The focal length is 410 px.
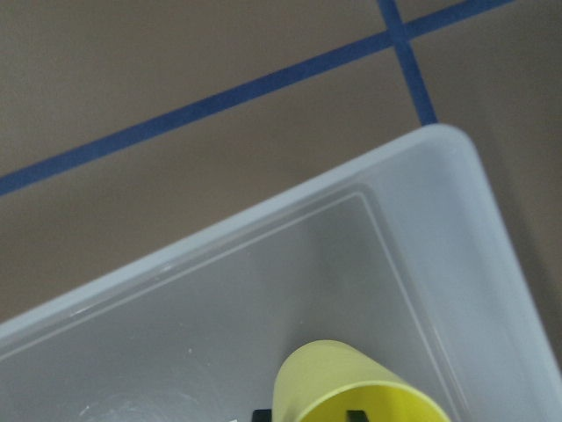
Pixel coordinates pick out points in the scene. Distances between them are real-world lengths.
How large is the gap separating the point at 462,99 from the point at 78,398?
11.85 inches

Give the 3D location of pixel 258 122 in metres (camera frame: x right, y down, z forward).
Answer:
(-0.014, -0.056, 0.253)

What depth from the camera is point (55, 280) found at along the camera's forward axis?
0.808 ft

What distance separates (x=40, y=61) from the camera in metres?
0.25

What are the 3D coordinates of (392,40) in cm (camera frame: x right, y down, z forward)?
(7.1, -10.9, 25.8)

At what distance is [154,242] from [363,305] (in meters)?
0.13

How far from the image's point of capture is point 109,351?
0.821 feet

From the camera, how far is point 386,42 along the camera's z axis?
0.26 m

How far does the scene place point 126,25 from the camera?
0.25 meters

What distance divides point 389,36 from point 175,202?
0.17 meters

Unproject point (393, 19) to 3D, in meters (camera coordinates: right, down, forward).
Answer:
(0.071, -0.123, 0.259)

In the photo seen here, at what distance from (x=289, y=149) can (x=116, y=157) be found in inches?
4.18

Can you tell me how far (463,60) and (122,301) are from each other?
26.3cm

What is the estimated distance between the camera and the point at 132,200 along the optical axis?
25.0cm

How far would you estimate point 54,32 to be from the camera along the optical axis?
0.25 m

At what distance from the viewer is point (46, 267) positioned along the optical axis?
0.25 meters

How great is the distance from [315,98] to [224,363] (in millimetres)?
173

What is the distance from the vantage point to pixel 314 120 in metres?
0.25
